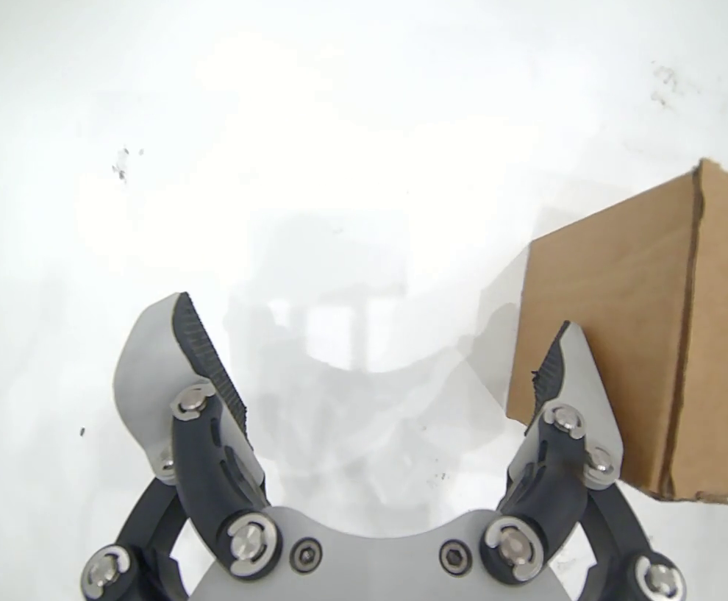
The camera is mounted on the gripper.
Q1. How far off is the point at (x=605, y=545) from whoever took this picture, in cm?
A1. 6.8 cm

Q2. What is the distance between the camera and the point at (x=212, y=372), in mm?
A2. 89 mm

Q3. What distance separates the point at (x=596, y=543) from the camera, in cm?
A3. 7.1 cm

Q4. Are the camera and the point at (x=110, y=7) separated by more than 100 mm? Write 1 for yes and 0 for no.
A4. 1

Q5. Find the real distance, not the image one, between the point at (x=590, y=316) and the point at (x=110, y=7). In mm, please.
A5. 242 mm

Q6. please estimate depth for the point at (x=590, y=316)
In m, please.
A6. 0.108 m

